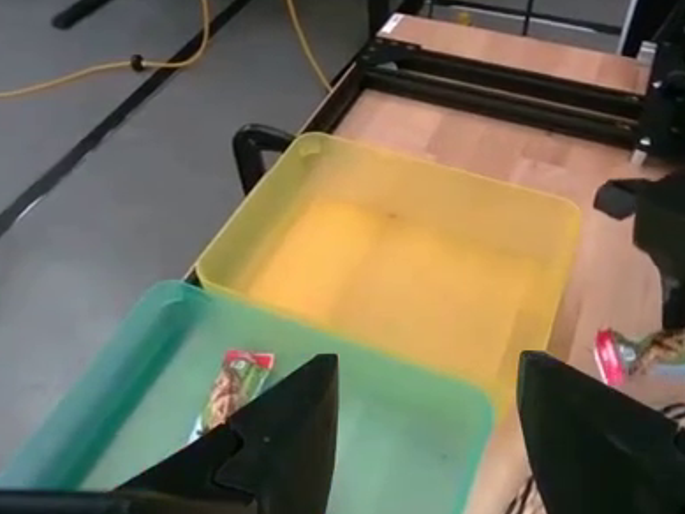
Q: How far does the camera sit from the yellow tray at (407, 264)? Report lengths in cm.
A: Maybe 50.0 cm.
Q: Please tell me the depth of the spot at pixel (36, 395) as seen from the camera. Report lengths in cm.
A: Its depth is about 140.7 cm.
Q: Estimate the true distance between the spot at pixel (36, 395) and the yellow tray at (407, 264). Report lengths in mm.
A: The distance is about 1263 mm.
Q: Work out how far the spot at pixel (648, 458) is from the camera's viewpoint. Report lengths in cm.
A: Its depth is about 6.3 cm.
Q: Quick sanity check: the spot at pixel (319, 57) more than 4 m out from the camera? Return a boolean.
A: False
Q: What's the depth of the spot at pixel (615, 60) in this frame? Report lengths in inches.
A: 27.2 in, roughly.
